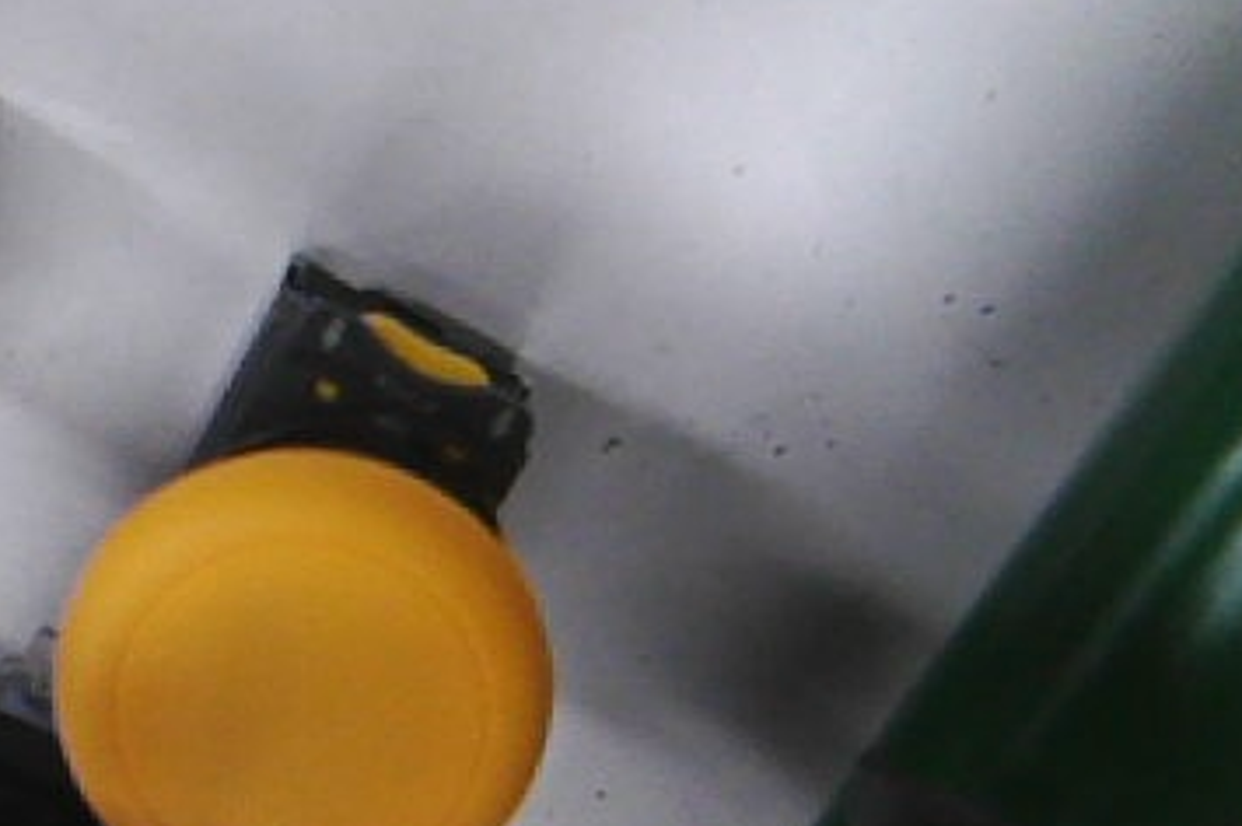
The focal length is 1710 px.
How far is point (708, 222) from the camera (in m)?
0.19
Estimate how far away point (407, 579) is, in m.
0.13
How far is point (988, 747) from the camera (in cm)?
14.3
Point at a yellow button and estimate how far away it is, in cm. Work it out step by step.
Location: (302, 652)
Edges: (57, 680), (551, 680)
Apparent span = 551 - 57 = 494 px
Real span: about 3.8 cm
Distance from the camera = focal length * real span / apparent span = 1710 * 3.8 / 494 = 13.2 cm
